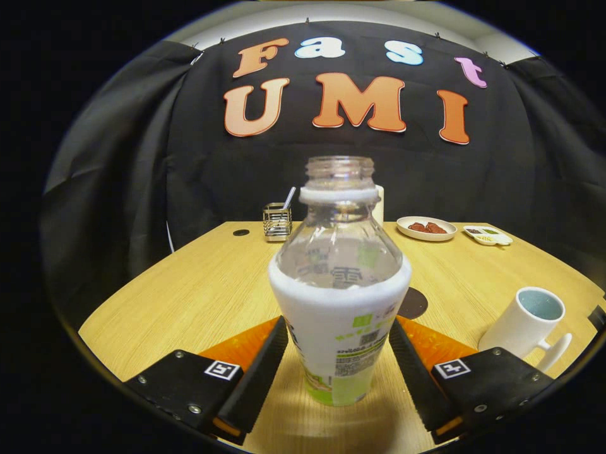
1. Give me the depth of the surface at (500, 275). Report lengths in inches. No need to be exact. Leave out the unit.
11
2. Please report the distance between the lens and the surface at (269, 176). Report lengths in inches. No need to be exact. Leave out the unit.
29
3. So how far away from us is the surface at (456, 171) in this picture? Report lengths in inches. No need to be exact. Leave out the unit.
25
